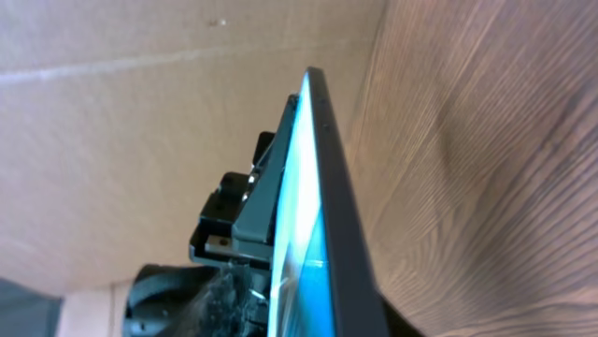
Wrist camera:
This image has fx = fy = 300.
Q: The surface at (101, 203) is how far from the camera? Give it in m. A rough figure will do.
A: The surface at (101, 203) appears at a camera distance of 0.56 meters.
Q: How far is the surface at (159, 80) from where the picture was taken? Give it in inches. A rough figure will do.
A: From the viewpoint of this photo, the surface at (159, 80) is 16 inches away.
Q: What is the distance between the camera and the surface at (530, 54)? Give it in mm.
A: The camera is separated from the surface at (530, 54) by 252 millimeters.
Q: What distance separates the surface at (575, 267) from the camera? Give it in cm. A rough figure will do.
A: The distance from the camera to the surface at (575, 267) is 26 centimeters.
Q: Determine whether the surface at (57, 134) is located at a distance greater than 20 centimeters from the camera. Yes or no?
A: yes
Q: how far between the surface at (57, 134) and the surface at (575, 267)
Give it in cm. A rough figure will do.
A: The surface at (57, 134) and the surface at (575, 267) are 61 centimeters apart.
